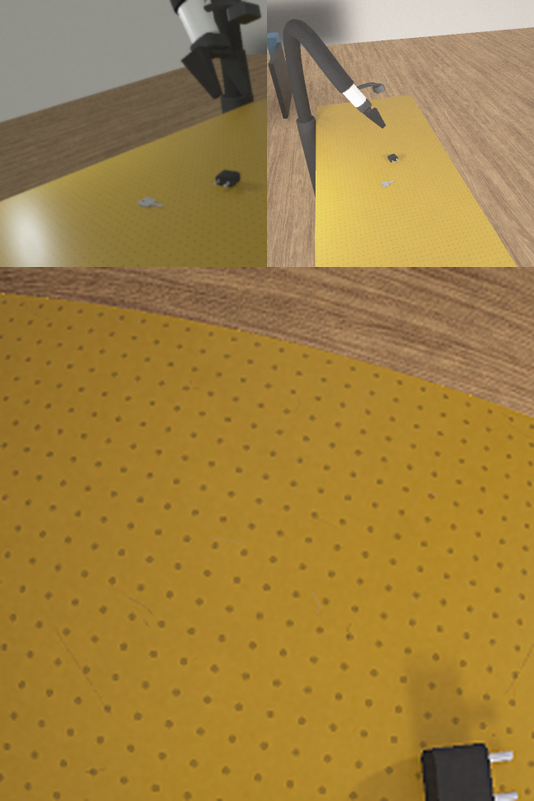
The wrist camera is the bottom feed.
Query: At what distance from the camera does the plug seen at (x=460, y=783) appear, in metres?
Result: 0.219 m
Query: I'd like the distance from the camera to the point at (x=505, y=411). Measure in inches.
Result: 12.9 in
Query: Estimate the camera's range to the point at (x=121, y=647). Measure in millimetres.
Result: 254 mm
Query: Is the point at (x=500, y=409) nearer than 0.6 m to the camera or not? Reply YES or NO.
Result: YES
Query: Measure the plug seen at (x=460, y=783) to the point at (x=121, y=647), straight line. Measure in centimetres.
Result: 16.0 cm
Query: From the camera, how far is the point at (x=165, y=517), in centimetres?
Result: 28.1 cm
